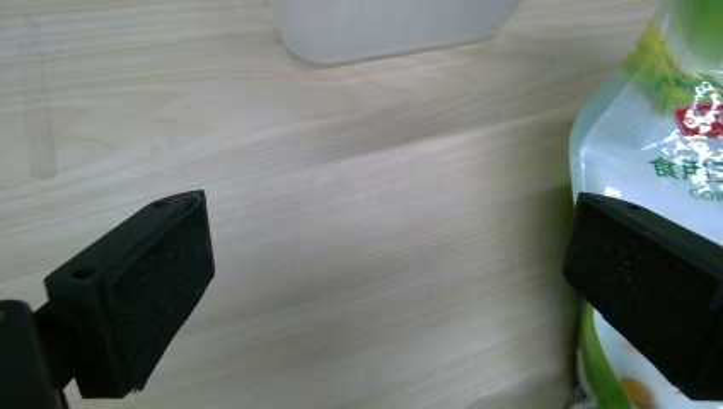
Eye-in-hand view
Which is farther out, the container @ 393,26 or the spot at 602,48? the spot at 602,48
